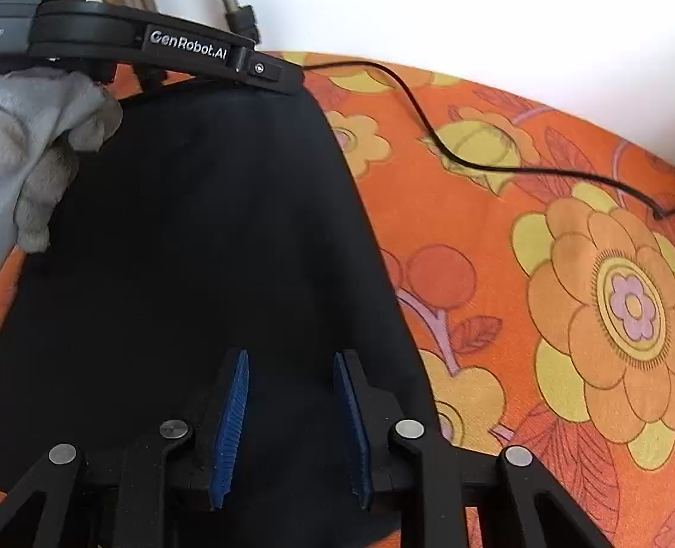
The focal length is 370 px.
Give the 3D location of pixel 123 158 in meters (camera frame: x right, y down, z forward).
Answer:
(-0.143, -0.080, 0.212)

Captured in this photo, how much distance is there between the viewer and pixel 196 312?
165mm

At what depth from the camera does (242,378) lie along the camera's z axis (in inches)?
4.26

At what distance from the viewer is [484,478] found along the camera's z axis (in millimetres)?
71

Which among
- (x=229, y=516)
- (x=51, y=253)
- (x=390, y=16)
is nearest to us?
(x=229, y=516)

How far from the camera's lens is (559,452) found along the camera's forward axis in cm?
14.0

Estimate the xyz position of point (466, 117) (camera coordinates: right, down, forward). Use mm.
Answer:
(102, -119, 255)

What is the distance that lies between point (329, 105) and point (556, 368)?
23.5 cm

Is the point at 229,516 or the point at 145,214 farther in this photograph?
the point at 145,214

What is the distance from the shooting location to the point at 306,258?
0.179 meters

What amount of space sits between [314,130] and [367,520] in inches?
8.32

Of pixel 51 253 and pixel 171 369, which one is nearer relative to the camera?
pixel 171 369

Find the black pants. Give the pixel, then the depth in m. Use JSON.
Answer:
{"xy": [196, 260], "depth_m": 0.179}

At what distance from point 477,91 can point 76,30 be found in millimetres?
291

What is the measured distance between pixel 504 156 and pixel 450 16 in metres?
0.128

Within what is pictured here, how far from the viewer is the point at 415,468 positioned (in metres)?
0.071

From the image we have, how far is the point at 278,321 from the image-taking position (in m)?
0.164

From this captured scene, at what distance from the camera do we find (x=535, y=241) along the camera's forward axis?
0.654 ft

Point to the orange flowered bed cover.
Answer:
[615, 308]
